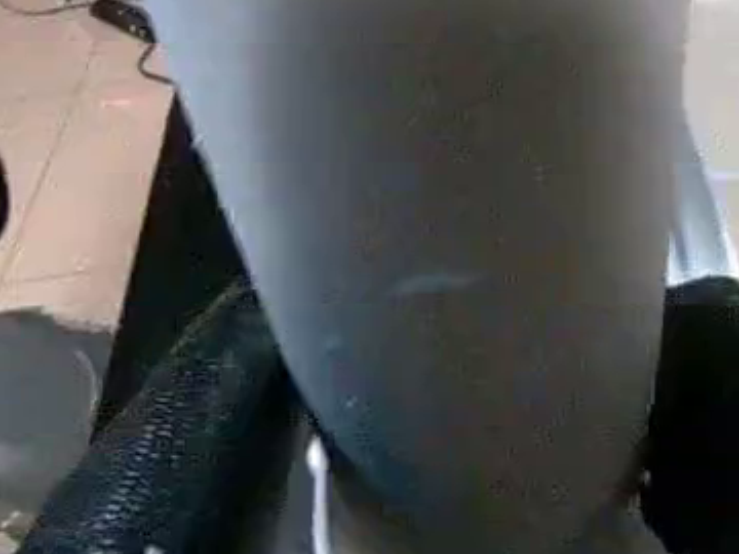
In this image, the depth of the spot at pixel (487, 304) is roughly 0.065 metres.
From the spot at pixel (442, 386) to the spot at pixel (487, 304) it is 0.011 metres.
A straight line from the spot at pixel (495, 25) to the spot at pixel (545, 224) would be 0.017 metres long.
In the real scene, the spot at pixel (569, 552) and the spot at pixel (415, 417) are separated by 0.029 metres, point to point.
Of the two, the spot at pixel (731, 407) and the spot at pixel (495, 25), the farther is the spot at pixel (731, 407).
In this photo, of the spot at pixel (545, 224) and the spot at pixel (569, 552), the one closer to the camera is the spot at pixel (545, 224).
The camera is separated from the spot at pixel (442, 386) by 0.072 metres.
